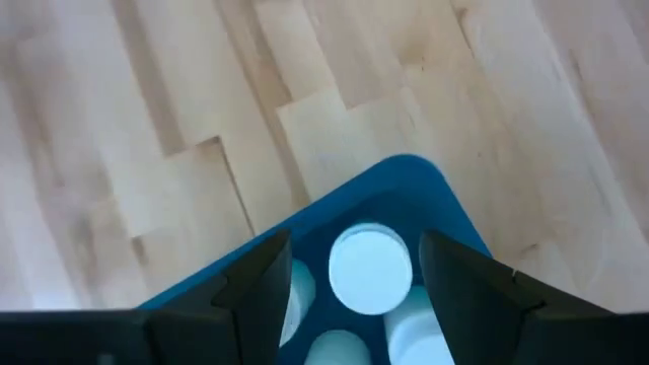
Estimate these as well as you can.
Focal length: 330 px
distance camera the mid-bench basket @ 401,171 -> 21.2 cm.
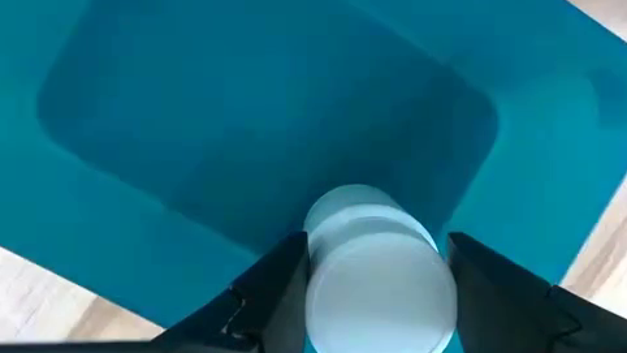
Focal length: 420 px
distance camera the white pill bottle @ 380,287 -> 9.3 cm.
